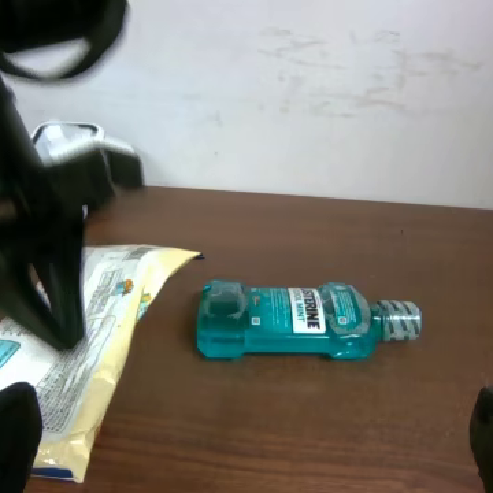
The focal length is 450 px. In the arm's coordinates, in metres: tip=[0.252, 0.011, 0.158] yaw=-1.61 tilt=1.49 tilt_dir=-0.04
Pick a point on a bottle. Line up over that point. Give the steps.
Bottle: pixel (300, 319)
Where the gripper would land: below the image
Error right in the image ≈ 0.039 m
Error up in the image ≈ 0.199 m
Image right, in the arm's axes = (cos(yaw), sin(yaw)) = (cos(-1.61), sin(-1.61)) = (-0.039, -0.999)
Image up, in the arm's axes = (-sin(yaw), cos(yaw)) = (0.999, -0.039)
Move = error right * image right + error up * image up = 0.039 * (-0.039, -0.999) + 0.199 * (0.999, -0.039) = (0.197, -0.047) m
New position = tip + move = (0.252, 0.011) + (0.197, -0.047) = (0.449, -0.036) m
Length of the move = sqrt(0.197^2 + (-0.047)^2) = 0.203 m
Lined up already (within 0.02 m)? 0.203 >= 0.02, so no
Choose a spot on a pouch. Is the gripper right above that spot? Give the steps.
Pouch: pixel (66, 377)
Where the gripper would land: below the image
Error right in the image ≈ -0.110 m
Error up in the image ≈ 0.130 m
Image right, in the arm's axes = (cos(yaw), sin(yaw)) = (cos(-1.61), sin(-1.61)) = (-0.039, -0.999)
Image up, in the arm's axes = (-sin(yaw), cos(yaw)) = (0.999, -0.039)
Move = error right * image right + error up * image up = -0.110 * (-0.039, -0.999) + 0.130 * (0.999, -0.039) = (0.134, 0.105) m
New position = tip + move = (0.252, 0.011) + (0.134, 0.105) = (0.386, 0.116) m
Length of the move = sqrt(0.134^2 + 0.105^2) = 0.170 m
Lined up (within 0.02 m)? 0.170 >= 0.02, so no
